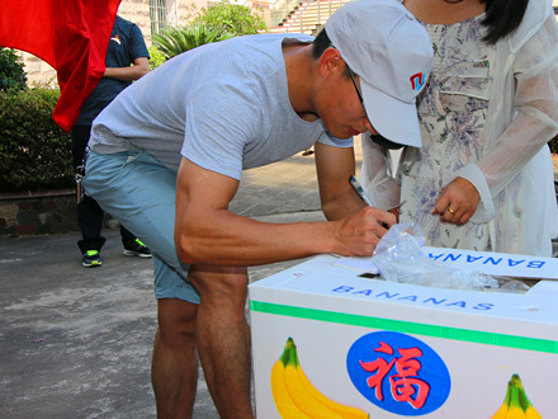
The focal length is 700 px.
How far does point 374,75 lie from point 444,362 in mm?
736

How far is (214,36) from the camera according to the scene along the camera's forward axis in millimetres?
11261

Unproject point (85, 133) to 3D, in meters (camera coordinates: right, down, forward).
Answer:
(-1.30, -0.51, 4.87)

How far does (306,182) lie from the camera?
25.4 ft

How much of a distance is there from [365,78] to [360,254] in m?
0.41

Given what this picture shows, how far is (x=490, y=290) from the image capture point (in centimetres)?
141

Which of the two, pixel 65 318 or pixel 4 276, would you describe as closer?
pixel 65 318

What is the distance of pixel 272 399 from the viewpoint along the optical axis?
135 cm

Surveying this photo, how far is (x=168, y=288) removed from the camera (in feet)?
6.98

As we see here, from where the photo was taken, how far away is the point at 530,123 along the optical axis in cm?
199

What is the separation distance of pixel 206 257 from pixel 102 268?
3.58m

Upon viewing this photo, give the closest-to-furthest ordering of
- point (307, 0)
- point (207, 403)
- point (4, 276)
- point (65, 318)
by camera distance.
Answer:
1. point (207, 403)
2. point (65, 318)
3. point (4, 276)
4. point (307, 0)

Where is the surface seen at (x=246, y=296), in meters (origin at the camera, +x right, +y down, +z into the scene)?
(-0.09, 0.24, 1.95)

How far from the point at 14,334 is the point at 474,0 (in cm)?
291

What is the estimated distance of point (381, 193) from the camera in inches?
91.8

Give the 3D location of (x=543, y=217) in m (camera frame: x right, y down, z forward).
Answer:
(0.84, 0.03, 2.15)

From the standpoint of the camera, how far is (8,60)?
6828 mm

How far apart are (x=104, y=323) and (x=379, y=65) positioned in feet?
8.93

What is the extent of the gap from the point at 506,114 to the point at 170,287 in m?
1.14

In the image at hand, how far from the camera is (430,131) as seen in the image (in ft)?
7.01

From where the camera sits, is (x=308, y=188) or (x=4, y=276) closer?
(x=4, y=276)

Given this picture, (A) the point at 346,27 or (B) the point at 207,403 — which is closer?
(A) the point at 346,27

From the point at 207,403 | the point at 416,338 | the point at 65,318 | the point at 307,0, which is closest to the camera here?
the point at 416,338
